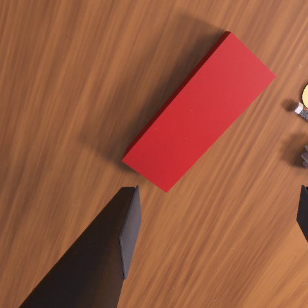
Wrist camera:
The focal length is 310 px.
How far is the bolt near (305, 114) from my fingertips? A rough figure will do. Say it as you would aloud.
thirteen centimetres

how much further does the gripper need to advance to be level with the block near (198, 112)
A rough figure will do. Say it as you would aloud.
nine centimetres

